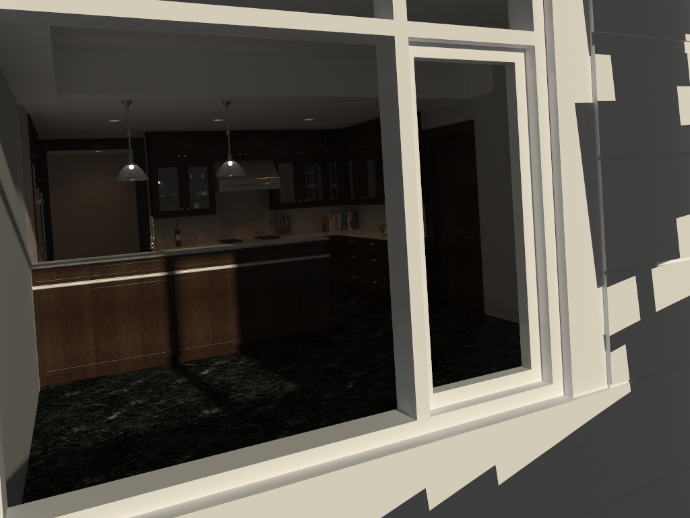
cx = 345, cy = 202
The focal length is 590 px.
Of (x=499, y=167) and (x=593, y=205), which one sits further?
(x=499, y=167)

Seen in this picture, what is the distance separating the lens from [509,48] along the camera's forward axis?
8.86ft

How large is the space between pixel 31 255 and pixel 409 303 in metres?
4.27

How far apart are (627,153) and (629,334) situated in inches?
34.1

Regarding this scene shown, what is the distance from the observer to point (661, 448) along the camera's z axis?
2.95 m

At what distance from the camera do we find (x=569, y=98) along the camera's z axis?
2.71m

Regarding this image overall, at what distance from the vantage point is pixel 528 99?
8.98 ft

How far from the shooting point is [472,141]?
7112 millimetres

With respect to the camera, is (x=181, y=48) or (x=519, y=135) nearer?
(x=519, y=135)

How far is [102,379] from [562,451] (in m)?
4.26

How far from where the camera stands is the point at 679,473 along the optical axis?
302 cm

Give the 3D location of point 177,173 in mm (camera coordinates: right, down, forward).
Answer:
(-2448, -424, 8699)

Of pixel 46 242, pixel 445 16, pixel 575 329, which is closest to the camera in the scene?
pixel 575 329

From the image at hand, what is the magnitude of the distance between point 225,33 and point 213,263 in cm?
401

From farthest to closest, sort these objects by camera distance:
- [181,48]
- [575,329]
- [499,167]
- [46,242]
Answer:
[46,242]
[499,167]
[181,48]
[575,329]

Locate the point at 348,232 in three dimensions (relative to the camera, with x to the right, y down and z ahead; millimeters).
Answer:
(59, 472, 9480)

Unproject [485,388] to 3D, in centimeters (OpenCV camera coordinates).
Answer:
(62, 82, 262)

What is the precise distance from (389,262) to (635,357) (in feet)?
4.44

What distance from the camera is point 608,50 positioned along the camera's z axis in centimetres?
279

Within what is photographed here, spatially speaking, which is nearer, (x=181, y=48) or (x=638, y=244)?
(x=638, y=244)

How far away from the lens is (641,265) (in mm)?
2908

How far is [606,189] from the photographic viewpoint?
2777 mm

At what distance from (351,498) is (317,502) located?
0.44 ft
